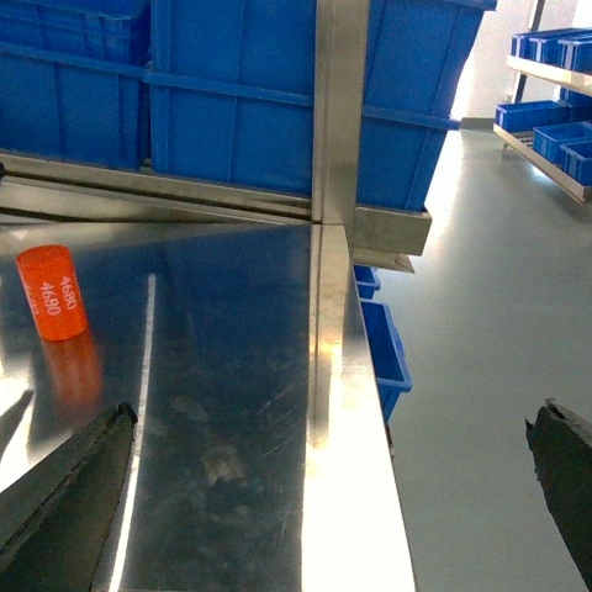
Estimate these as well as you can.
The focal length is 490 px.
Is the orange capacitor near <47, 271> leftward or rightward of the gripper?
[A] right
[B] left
[B] left
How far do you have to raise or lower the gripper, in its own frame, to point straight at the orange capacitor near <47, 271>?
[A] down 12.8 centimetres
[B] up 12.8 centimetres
[A] down 12.8 centimetres
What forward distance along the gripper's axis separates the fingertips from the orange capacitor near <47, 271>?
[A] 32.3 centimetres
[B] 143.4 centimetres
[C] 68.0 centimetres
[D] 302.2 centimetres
[A] 32.3 centimetres
